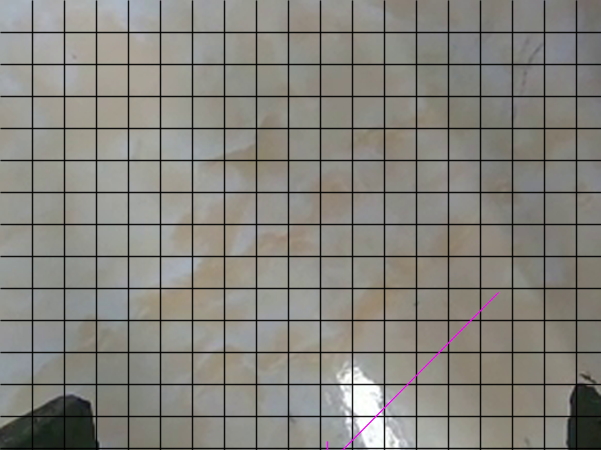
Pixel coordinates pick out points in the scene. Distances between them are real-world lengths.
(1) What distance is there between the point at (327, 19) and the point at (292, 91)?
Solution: 2.8 cm
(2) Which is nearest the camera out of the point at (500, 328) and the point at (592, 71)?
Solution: The point at (500, 328)
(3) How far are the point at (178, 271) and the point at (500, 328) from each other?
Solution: 9.8 cm
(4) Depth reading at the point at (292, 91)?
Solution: 24.8 cm
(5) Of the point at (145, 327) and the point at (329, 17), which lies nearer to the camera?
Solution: The point at (145, 327)
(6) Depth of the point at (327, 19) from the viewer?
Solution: 25.8 cm
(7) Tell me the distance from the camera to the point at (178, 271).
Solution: 22.2 cm
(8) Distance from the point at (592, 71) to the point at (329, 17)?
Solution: 9.4 cm
